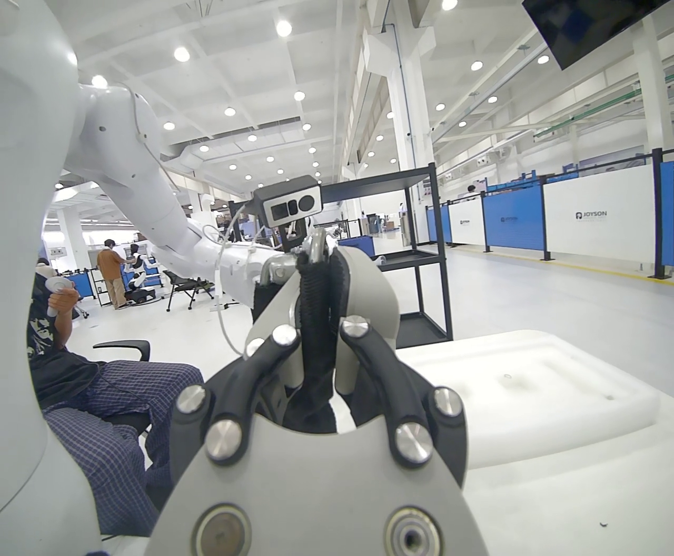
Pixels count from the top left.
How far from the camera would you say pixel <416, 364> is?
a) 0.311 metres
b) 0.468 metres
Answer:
b) 0.468 metres
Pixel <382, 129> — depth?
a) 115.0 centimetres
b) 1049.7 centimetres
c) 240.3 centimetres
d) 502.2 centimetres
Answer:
d) 502.2 centimetres
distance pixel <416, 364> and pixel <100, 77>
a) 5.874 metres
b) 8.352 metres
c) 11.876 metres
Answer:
a) 5.874 metres
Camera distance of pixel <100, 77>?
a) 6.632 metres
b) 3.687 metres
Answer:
b) 3.687 metres
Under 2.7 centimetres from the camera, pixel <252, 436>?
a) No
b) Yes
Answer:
a) No
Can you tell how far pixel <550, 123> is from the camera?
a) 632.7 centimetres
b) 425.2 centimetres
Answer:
b) 425.2 centimetres
